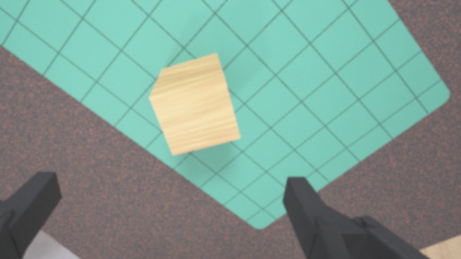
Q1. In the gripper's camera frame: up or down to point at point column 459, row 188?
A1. For the jaws to point directly at point column 459, row 188, the camera frame direction is down.

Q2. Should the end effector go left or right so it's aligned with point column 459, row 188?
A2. Relative to the end effector, point column 459, row 188 falls on the right.

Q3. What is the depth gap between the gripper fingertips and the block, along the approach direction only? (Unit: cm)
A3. The fingertips would come level with the block after a forward move of 8.6 cm.

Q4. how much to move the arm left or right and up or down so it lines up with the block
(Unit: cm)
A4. Lining the jaws up with the block requires a translation of 0.9 cm to the right and 0.6 cm up.

